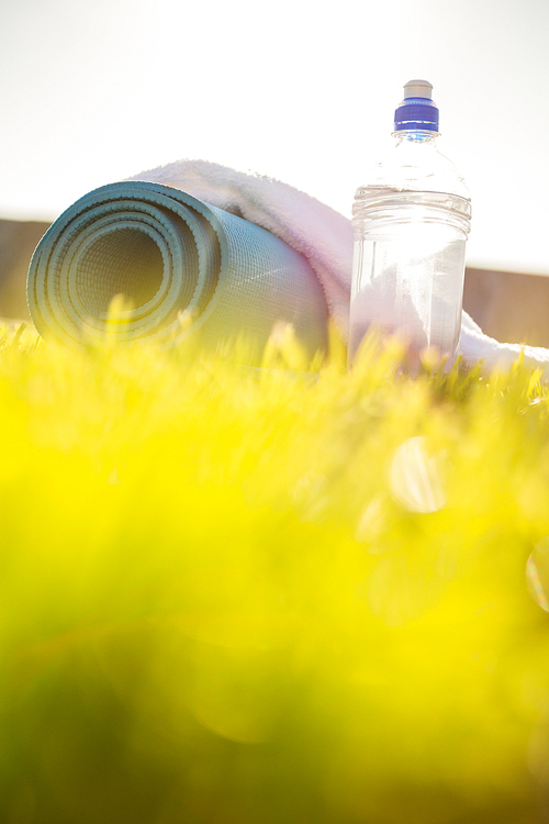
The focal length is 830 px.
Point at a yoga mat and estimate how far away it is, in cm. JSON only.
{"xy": [170, 275], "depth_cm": 60.7}
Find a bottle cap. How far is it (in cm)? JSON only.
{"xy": [416, 109], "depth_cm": 55.7}
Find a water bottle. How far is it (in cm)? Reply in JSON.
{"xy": [410, 238], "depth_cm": 62.9}
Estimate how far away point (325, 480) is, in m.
0.29
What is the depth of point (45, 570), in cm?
26.9
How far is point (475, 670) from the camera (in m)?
0.27
